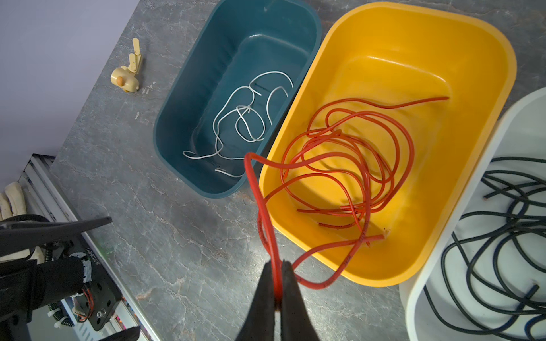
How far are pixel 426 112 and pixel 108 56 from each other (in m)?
0.631

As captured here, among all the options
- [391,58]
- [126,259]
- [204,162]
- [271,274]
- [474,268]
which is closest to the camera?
[271,274]

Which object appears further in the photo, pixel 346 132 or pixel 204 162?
pixel 204 162

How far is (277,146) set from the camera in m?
0.207

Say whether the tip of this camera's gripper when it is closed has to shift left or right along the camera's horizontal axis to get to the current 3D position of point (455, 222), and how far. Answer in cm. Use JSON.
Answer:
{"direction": "right", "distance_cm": 14.6}

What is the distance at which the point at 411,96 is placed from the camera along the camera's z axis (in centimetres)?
23.0

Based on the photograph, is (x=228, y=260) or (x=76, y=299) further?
(x=76, y=299)

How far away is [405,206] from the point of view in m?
0.215

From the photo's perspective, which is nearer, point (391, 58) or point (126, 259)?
point (391, 58)

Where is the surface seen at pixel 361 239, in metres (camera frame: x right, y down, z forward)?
(0.096, 0.080, 0.216)

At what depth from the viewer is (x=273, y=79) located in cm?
29.0

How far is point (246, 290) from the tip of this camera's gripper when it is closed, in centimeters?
21.1

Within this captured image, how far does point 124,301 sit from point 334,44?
496 mm

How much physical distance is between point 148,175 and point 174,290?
188 millimetres

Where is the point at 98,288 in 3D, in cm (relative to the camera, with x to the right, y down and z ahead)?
(-31.4, 20.6, 33.7)

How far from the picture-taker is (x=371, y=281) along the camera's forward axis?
0.166m

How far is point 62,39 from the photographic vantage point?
1.287ft

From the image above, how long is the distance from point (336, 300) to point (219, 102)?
309mm

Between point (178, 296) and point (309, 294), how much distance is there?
206 millimetres

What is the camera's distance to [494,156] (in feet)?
0.656

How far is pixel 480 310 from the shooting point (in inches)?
7.45

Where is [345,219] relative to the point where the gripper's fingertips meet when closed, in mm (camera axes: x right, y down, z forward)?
(87, 14, 140)

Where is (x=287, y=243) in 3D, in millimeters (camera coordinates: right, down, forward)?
(15, 100, 257)

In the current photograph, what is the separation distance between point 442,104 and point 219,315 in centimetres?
38.5

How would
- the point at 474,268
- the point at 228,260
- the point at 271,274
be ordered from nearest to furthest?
the point at 271,274
the point at 474,268
the point at 228,260

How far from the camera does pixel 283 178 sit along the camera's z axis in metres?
0.246

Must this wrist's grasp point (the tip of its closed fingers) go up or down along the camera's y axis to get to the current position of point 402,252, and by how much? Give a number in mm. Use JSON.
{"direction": "down", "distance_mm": 28}
